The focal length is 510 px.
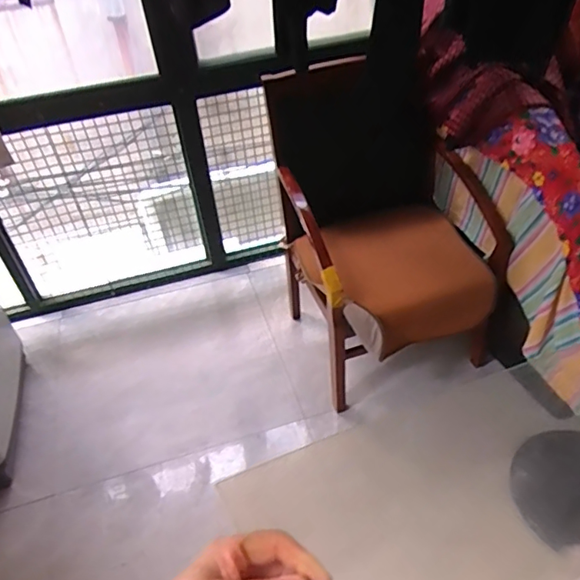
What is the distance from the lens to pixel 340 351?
1.501 meters

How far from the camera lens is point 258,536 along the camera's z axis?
37.0 cm

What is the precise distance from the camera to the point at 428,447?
1529mm

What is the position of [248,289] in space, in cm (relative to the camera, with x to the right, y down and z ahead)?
(-16.1, -0.2, 199.5)

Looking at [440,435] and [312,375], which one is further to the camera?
[312,375]

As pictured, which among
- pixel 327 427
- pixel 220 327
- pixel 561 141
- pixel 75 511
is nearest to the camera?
pixel 561 141

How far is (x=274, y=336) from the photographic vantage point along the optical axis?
193.5cm

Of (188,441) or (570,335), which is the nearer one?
(570,335)

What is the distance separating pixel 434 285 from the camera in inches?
57.12

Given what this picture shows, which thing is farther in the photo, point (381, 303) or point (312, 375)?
point (312, 375)

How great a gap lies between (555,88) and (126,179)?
145.1cm

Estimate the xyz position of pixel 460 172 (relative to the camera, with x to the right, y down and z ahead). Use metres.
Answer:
(0.504, -0.347, 1.511)

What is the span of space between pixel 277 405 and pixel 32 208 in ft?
3.615

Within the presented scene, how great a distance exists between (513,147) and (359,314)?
1.964 feet

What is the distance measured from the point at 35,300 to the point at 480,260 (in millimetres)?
1637

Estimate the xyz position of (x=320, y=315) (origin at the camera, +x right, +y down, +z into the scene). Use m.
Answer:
(0.116, 0.095, 1.946)

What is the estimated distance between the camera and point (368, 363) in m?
1.529

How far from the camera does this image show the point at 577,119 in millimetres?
1402

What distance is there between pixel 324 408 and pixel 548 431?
0.646 m

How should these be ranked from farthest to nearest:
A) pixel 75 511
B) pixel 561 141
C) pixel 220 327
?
1. pixel 220 327
2. pixel 75 511
3. pixel 561 141

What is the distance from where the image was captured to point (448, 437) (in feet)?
4.964

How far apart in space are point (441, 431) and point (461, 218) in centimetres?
66.1

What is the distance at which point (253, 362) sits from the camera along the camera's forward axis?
181.4 cm
